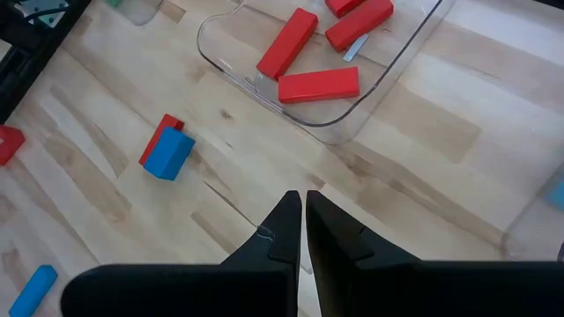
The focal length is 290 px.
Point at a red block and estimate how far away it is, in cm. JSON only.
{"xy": [296, 32], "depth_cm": 33.9}
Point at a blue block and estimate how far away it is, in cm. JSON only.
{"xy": [38, 286], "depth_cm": 38.2}
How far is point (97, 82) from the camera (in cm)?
45.2
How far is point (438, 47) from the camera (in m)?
0.304
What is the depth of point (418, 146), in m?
0.291
